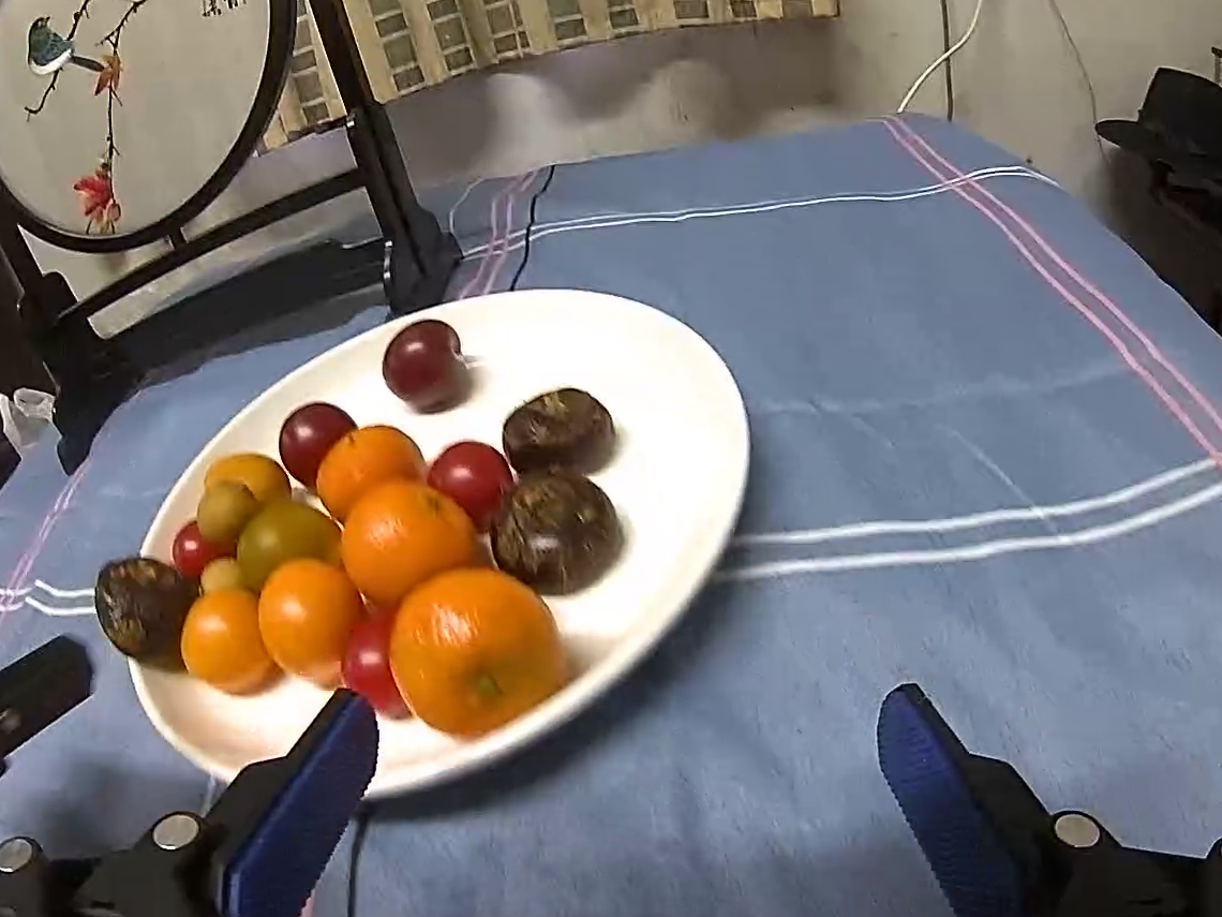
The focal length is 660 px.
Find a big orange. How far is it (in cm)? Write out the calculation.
Pixel: (475, 651)
Opposite edges: (436, 576), (509, 722)
Size in the image = √((509 - 436)² + (722 - 576)²) = 163 px
Real size ≈ 4.0 cm
Distance = focal length · real size / size in the image = 660 · 4.0 / 163 = 16.2 cm
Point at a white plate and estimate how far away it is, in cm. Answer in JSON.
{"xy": [680, 382], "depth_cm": 25.4}
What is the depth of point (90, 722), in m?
0.211
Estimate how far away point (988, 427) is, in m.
0.232
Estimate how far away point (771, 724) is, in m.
0.173
